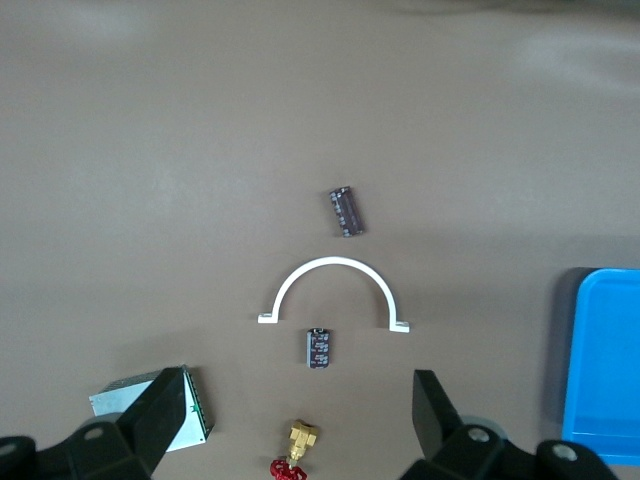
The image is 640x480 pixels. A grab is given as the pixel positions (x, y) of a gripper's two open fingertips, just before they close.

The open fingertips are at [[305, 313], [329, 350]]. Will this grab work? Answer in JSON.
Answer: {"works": false, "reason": "finger_hits_object"}

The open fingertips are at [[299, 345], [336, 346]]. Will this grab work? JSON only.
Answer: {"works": true}

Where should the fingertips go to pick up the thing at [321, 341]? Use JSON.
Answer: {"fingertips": [[300, 345], [335, 345]]}

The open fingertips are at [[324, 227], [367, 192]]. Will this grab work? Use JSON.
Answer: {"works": true}

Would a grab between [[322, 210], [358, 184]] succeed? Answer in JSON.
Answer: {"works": true}

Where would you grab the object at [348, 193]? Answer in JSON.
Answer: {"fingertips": [[329, 217], [363, 205]]}

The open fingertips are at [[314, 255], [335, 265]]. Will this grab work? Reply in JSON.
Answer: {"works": false, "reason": "finger_hits_object"}

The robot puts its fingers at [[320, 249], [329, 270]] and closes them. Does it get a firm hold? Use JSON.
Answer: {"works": true}

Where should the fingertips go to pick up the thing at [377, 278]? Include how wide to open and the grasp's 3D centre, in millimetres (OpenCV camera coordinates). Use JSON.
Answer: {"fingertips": [[337, 270], [339, 249]], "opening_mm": 28, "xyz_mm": [20, 20, 517]}

